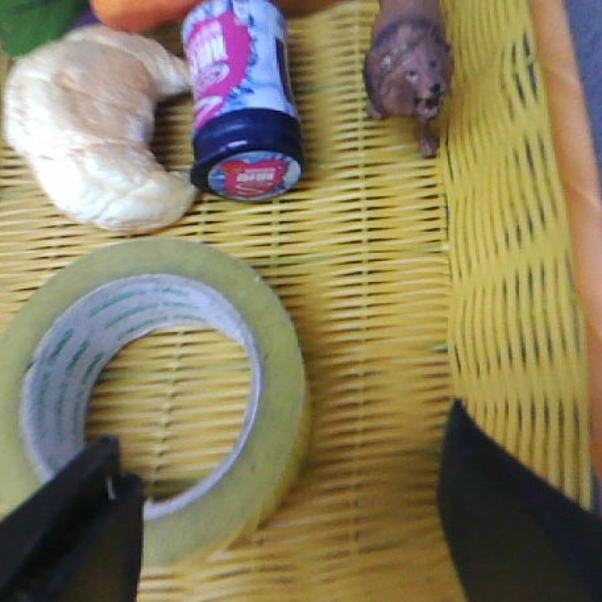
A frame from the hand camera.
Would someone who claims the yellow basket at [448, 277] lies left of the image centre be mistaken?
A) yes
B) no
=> A) yes
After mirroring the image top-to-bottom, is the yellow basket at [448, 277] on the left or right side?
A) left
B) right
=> B) right
